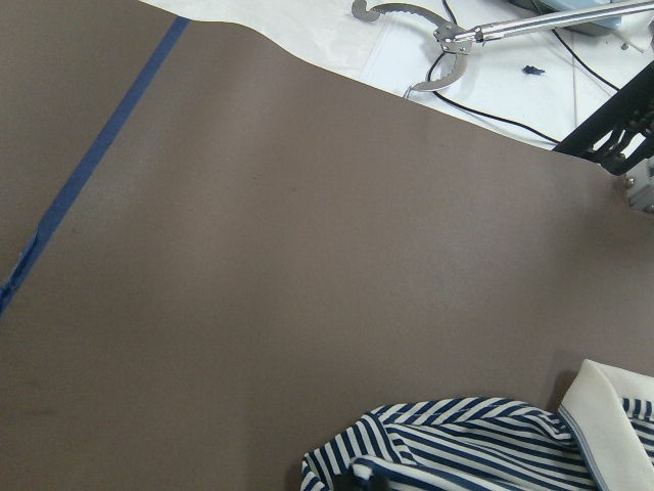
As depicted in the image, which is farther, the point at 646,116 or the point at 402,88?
the point at 402,88

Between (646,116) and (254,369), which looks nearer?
(254,369)

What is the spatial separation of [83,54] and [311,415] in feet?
0.926

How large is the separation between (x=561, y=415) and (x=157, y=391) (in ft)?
0.752

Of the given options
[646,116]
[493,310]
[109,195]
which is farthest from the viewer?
[646,116]

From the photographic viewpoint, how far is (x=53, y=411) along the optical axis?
22.5 cm

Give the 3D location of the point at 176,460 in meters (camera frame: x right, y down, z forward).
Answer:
(-0.072, 0.102, 0.227)

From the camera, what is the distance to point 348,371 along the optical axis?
266 mm

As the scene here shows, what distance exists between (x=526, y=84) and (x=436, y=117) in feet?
0.938

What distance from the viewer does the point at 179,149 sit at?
307mm

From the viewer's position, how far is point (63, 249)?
26.1cm

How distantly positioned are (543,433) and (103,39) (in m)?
0.382

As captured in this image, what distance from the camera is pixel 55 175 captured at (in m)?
0.280

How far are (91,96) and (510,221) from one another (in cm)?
29.9

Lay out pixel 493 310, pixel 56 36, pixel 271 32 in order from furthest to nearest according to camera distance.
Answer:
pixel 271 32
pixel 56 36
pixel 493 310

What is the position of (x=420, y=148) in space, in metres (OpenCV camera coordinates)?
(0.070, -0.074, 0.355)

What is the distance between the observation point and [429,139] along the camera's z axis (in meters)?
0.361

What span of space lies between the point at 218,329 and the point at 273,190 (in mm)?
99

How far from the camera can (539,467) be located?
262 mm

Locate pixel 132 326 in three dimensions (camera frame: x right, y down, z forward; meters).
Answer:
(-0.103, 0.042, 0.251)

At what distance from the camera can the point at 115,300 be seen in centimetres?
25.5

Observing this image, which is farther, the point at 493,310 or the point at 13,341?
the point at 493,310

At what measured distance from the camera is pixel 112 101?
1.024 ft
